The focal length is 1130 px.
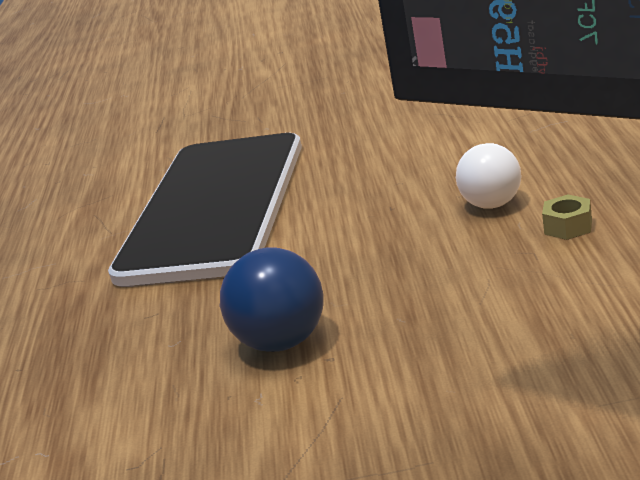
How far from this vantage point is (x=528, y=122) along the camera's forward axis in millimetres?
585

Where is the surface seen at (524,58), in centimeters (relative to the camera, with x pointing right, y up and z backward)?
(5.5, 4.9, -30.5)

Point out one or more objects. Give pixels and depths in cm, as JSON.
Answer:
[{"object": "nut", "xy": [567, 217], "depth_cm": 46.5}]

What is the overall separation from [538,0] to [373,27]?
49.5cm

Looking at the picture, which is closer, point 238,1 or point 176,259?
point 176,259

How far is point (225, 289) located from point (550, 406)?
0.13 meters

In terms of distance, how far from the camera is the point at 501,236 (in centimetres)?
48.2

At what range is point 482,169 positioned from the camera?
1.607ft

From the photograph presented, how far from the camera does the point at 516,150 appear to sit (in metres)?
0.56

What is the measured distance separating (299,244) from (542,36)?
0.23 meters

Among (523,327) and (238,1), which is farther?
(238,1)

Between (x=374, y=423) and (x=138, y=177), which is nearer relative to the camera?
(x=374, y=423)

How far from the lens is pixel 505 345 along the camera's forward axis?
16.13 inches

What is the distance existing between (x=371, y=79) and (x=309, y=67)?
5.9 cm

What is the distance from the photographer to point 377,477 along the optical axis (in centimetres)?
35.8

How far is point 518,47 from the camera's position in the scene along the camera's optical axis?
11.99 inches

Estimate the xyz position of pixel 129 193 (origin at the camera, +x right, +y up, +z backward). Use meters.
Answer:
(-0.102, 0.025, -0.602)

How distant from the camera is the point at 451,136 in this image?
0.59 metres
